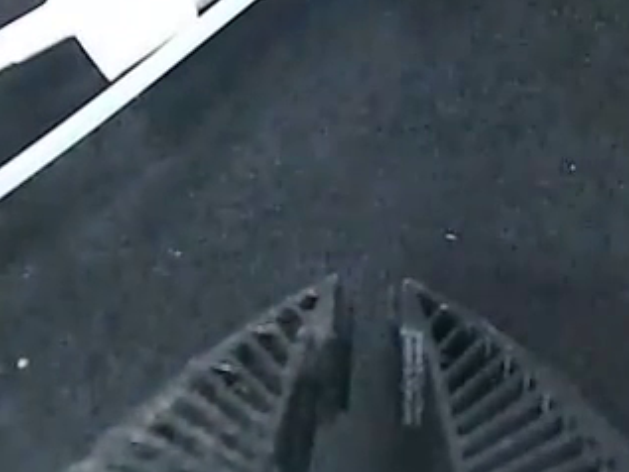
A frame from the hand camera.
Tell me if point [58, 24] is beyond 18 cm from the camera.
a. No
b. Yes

a

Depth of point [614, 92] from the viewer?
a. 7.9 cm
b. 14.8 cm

b

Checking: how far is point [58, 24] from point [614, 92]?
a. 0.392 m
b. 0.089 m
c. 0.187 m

b

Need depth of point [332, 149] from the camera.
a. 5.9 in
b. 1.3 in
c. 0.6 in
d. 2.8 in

a

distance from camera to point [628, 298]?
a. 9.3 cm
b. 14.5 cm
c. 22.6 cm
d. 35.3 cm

b

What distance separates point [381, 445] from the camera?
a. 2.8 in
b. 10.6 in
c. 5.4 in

c

